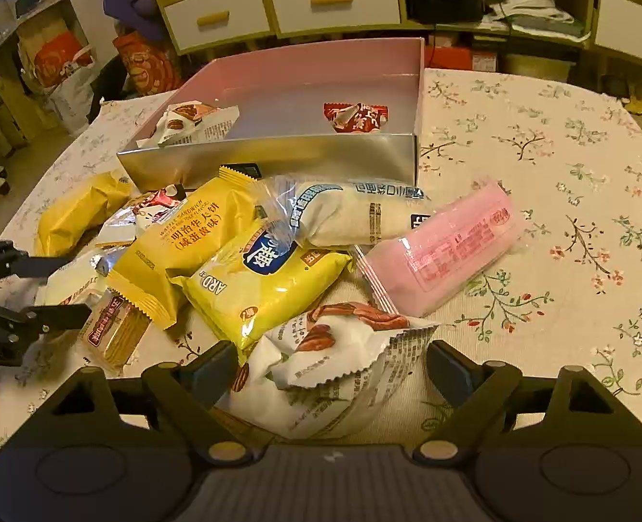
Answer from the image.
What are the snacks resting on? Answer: A table covered with a cream floral cloth
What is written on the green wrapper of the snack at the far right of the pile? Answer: That wrapper is pink, not green.
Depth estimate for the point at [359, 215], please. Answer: Approx. 7.3 in
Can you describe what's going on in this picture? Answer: A pile of wrapped snacks in yellow, white, pink and other colours sits on a patterned cloth, with a black gripper at the near edge of the view. Behind the pile is an open box holding a few more packets. Drawers and assorted household clutter fill the background.
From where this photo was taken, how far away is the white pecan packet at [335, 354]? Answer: Approx. 4.4 in
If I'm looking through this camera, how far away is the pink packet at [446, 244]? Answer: Approx. 6.6 in
